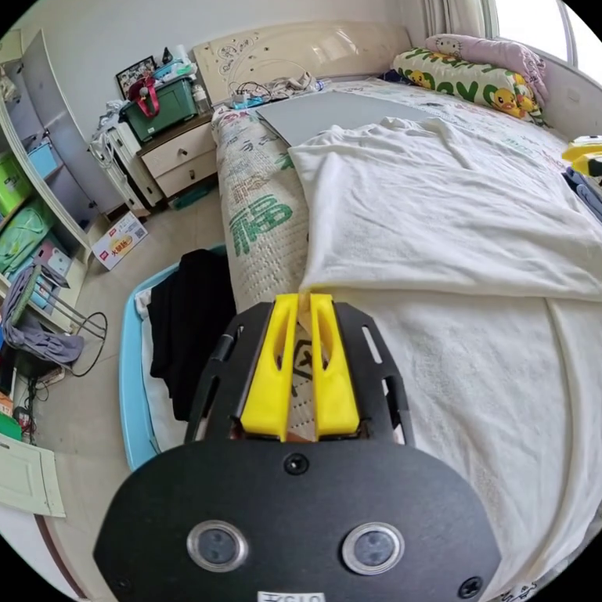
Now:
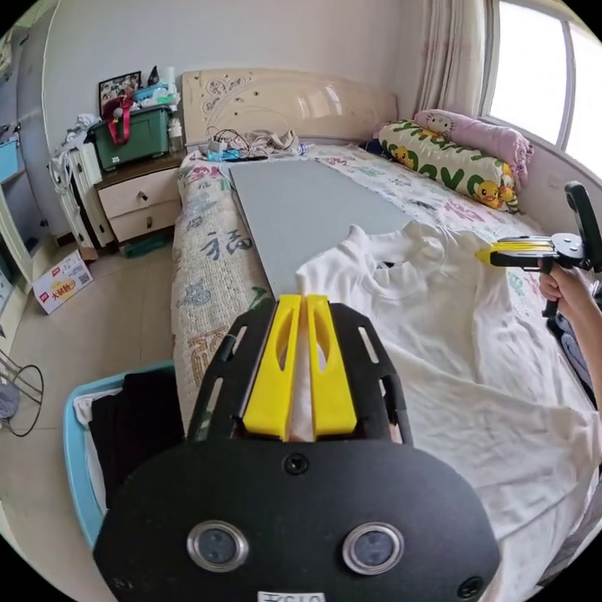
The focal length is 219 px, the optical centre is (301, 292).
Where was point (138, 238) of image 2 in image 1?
[184, 190]
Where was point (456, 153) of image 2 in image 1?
[468, 69]
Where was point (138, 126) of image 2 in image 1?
[165, 98]
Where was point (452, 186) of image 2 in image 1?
[470, 98]
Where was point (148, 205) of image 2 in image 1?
[189, 159]
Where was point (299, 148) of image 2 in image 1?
[317, 85]
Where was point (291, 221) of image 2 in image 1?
[309, 120]
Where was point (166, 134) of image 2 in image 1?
[192, 99]
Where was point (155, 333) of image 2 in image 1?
hidden
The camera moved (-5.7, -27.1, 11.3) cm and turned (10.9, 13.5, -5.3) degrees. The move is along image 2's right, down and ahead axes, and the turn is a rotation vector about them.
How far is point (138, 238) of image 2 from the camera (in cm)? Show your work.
In image 1: (184, 190)
Lens distortion: too large to triangulate
Depth by eye ≈ 141.9 cm
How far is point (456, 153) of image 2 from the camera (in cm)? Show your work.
In image 1: (468, 69)
Lens distortion: too large to triangulate
Depth by eye ≈ 116.9 cm
